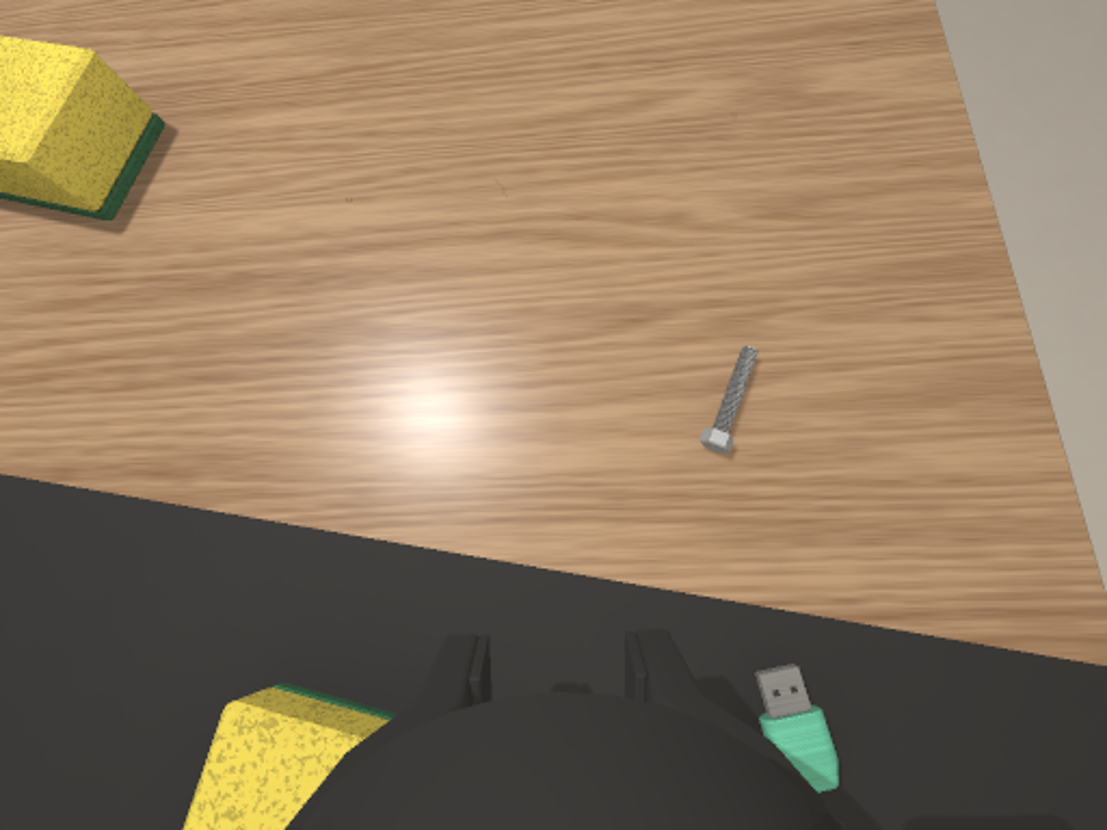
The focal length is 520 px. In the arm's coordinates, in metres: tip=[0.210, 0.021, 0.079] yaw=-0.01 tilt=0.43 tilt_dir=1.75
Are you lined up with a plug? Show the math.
Plug: at (798, 727)
Going straight down, the gripper lands at: (569, 638)
Offset right in the picture: about 0.065 m
Offset up in the picture: about -0.022 m
Picture right, in the arm's axes = (cos(yaw), sin(yaw)) = (cos(-0.01), sin(-0.01)) = (1.000, -0.010)
Picture up, in the arm's axes = (-sin(yaw), cos(yaw)) = (0.010, 1.000)
Move = offset right * picture right + offset up * picture up = 0.065 * (1.000, -0.010) + (-0.022) * (0.010, 1.000) = (0.065, -0.023) m
New position = tip + move = (0.210, 0.021) + (0.065, -0.023) = (0.275, -0.002) m
Distance to move = sqrt(0.065^2 + (-0.023)^2) = 0.069 m
Lined up (within 0.02 m)? 0.069 >= 0.02, so no
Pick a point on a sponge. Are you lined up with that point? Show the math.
Sponge: at (70, 130)
Going straight down, the gripper lands at: (569, 638)
Offset right in the picture: about -0.192 m
Offset up in the picture: about 0.197 m
Picture right, in the arm's axes = (cos(yaw), sin(yaw)) = (cos(-0.01), sin(-0.01)) = (1.000, -0.010)
Picture up, in the arm's axes = (-sin(yaw), cos(yaw)) = (0.010, 1.000)
Move = offset right * picture right + offset up * picture up = -0.192 * (1.000, -0.010) + 0.197 * (0.010, 1.000) = (-0.190, 0.199) m
New position = tip + move = (0.210, 0.021) + (-0.190, 0.199) = (0.020, 0.220) m
Distance to move = sqrt((-0.190)^2 + 0.199^2) = 0.275 m
Lined up (within 0.02 m)? 0.275 >= 0.02, so no
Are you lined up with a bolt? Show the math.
Bolt: at (729, 403)
Going straight down, the gripper lands at: (569, 638)
Offset right in the picture: about 0.058 m
Offset up in the picture: about 0.076 m
Picture right, in the arm's axes = (cos(yaw), sin(yaw)) = (cos(-0.01), sin(-0.01)) = (1.000, -0.010)
Picture up, in the arm's axes = (-sin(yaw), cos(yaw)) = (0.010, 1.000)
Move = offset right * picture right + offset up * picture up = 0.058 * (1.000, -0.010) + 0.076 * (0.010, 1.000) = (0.059, 0.075) m
New position = tip + move = (0.210, 0.021) + (0.059, 0.075) = (0.269, 0.096) m
Distance to move = sqrt(0.059^2 + 0.075^2) = 0.095 m
Lined up (within 0.02 m)? 0.095 >= 0.02, so no
